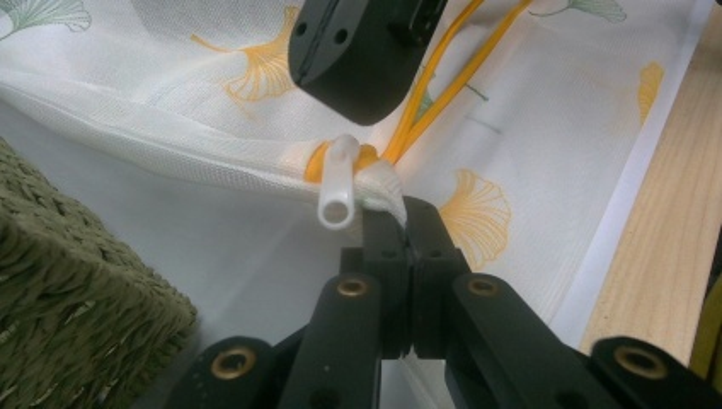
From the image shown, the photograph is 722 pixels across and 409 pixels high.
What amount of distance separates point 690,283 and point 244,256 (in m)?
0.190

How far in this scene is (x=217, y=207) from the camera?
0.151m

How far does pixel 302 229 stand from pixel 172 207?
0.180 feet

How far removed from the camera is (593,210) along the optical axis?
0.521 feet

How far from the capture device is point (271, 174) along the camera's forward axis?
0.322ft

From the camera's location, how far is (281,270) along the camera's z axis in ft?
0.460

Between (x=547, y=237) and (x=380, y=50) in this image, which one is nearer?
(x=380, y=50)

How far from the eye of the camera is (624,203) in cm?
16.2

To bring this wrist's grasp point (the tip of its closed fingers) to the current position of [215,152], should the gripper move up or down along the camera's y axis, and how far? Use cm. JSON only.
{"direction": "up", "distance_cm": 2.2}

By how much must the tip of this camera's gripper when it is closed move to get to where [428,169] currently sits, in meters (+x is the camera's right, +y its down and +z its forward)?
(0.020, -0.023, 0.050)

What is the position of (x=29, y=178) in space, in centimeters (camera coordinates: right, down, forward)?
(-10.9, -0.9, 12.1)

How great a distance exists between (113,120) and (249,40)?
8.8cm

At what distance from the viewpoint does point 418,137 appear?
0.172m

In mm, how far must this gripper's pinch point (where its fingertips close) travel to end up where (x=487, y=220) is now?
58

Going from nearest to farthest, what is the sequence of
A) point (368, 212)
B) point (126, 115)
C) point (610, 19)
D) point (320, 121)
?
1. point (368, 212)
2. point (126, 115)
3. point (320, 121)
4. point (610, 19)

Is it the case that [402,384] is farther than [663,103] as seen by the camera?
No

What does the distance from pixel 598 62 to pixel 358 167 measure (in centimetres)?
18.2

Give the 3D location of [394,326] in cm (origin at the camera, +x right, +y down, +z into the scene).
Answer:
(0.7, 2.6, 7.8)

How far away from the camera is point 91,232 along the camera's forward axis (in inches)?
4.46

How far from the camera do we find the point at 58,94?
136 millimetres

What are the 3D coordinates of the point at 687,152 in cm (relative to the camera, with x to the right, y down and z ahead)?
(17.5, -2.8, 19.7)

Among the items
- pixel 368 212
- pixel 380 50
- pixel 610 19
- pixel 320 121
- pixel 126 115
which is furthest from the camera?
pixel 610 19

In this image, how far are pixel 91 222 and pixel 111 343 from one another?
6.0 cm

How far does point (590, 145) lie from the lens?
0.578 ft

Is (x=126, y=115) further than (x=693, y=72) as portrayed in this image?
No

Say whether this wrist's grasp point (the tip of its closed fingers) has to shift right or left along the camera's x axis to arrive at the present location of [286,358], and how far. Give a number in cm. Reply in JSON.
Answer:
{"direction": "left", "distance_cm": 2.2}

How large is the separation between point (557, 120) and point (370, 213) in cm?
13.4
